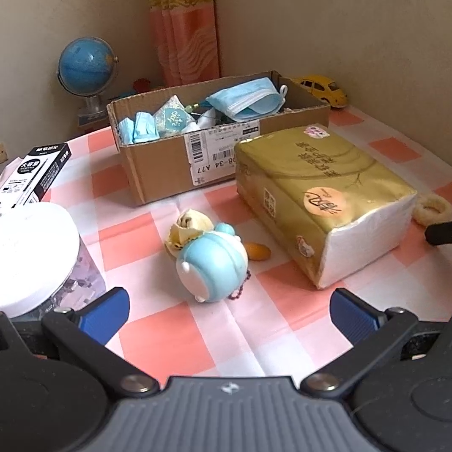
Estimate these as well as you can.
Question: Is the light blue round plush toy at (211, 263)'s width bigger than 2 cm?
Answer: Yep

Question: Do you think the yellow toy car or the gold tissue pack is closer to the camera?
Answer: The gold tissue pack

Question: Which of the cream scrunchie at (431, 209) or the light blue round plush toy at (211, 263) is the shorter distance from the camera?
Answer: The light blue round plush toy

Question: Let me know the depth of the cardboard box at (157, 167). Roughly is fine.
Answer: 28 cm

